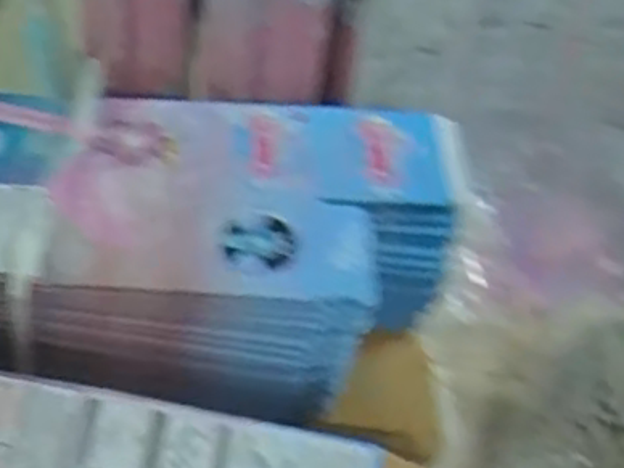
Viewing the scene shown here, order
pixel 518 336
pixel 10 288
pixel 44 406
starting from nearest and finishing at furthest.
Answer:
pixel 44 406 → pixel 10 288 → pixel 518 336

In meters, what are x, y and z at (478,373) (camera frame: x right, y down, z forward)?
(0.154, 0.135, 0.955)

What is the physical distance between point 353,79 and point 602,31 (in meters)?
0.269

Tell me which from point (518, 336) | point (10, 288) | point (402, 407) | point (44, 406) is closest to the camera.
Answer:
point (44, 406)

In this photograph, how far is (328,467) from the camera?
1.777 feet

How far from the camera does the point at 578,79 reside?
1.057m

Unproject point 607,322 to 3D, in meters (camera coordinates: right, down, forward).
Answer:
(0.244, 0.076, 0.871)

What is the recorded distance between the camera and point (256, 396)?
0.668m

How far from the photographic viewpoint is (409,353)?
0.788m

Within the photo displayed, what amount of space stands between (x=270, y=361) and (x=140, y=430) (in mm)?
145

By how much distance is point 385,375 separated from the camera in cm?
76.1

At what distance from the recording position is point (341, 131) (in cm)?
74.7

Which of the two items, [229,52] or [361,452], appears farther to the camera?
[229,52]

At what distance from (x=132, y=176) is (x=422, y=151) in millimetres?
228

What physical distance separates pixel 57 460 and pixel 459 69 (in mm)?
629

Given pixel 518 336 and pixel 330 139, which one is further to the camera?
pixel 518 336

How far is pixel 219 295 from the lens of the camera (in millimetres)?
634

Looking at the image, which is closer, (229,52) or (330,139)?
(330,139)

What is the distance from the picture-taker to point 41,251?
0.633m

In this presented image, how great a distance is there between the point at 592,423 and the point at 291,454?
0.343 meters

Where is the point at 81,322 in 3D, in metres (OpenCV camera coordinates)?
(-0.160, 0.062, 0.634)

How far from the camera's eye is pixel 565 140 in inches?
40.18

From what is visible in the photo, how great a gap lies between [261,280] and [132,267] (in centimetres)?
8.8
